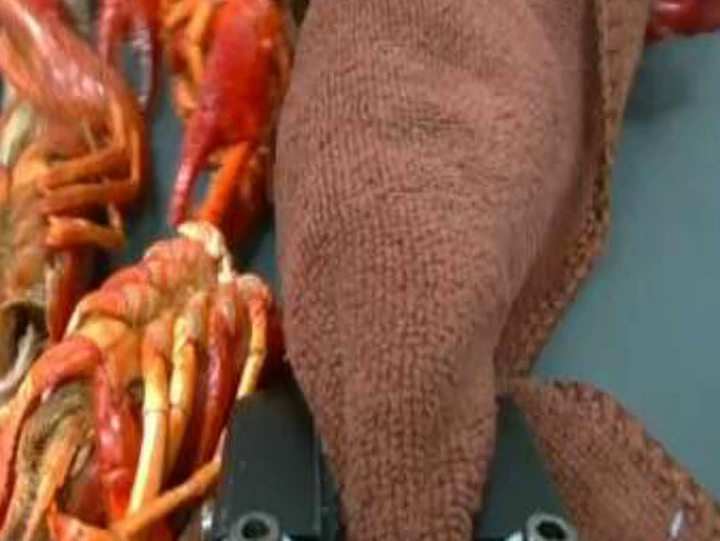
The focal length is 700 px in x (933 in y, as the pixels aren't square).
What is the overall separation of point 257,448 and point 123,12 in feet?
0.475

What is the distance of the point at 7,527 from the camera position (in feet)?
0.373

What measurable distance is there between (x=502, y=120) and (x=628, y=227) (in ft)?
0.237

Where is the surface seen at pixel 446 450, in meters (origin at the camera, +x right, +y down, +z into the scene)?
(0.012, 0.019, 0.096)

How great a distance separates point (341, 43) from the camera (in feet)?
0.444

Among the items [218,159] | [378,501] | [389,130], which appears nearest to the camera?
[378,501]

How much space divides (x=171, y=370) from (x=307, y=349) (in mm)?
27

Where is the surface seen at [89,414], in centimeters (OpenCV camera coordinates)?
(-4.7, 1.9, 11.6)

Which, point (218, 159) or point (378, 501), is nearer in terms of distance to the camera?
point (378, 501)

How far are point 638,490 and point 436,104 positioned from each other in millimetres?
65

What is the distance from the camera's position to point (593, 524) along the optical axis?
12.6cm

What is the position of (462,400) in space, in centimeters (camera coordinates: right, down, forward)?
(1.5, 1.4, 10.0)

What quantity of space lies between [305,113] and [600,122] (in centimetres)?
7.2

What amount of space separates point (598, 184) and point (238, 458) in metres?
0.106

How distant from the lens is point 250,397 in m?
0.114

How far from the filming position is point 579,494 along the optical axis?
12.9cm

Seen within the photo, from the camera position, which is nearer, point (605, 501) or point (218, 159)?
point (605, 501)

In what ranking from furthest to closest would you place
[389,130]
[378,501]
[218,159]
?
[218,159] > [389,130] > [378,501]

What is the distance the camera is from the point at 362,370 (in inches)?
3.98

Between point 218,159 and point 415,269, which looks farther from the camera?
point 218,159

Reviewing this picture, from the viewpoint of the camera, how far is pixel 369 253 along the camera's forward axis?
0.110 meters

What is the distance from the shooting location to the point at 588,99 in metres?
0.161

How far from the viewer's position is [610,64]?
0.162 m
